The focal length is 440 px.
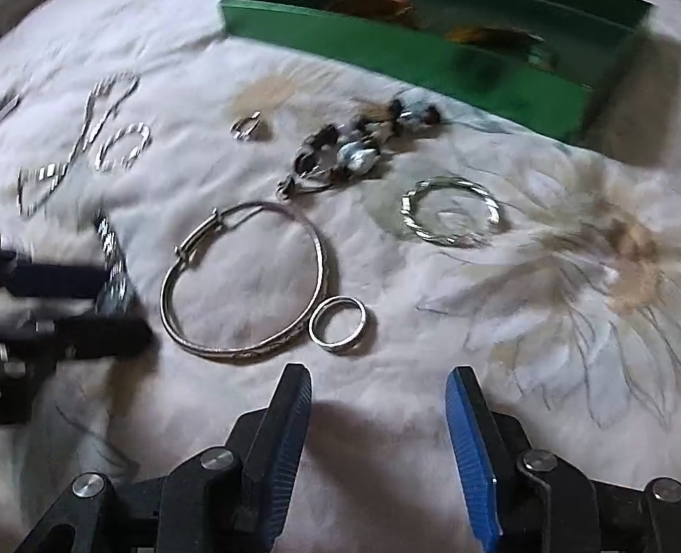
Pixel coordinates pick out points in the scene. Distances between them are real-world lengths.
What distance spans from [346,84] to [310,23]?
0.194 ft

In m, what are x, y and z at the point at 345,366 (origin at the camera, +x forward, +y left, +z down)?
(0.137, -0.001, 0.028)

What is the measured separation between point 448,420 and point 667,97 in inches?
9.65

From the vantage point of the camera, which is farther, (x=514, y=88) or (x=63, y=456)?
(x=514, y=88)

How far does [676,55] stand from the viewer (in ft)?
0.773

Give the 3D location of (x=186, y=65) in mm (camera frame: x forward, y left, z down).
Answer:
(305, 126, -165)

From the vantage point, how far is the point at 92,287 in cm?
17.6

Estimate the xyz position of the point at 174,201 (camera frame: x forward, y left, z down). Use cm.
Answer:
(20.0, 8.0, -3.5)

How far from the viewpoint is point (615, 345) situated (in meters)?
0.122

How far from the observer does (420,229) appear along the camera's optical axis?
166 mm

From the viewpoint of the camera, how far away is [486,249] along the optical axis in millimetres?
156

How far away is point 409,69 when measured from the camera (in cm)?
22.8

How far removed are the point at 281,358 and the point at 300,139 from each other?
0.118 metres

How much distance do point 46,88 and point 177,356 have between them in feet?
1.360

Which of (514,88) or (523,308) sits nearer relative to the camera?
(523,308)

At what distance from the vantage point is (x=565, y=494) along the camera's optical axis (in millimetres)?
64

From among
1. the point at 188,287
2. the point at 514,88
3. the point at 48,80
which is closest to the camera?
the point at 188,287

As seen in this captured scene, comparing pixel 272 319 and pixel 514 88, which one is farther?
pixel 514 88

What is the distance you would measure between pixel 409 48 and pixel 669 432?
0.220 m

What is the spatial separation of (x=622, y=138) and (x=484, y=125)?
7.4 centimetres

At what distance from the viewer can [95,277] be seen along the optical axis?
177mm

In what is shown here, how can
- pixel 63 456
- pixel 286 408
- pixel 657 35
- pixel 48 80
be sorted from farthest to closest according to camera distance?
1. pixel 48 80
2. pixel 657 35
3. pixel 63 456
4. pixel 286 408

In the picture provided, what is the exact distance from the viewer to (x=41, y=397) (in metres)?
0.144
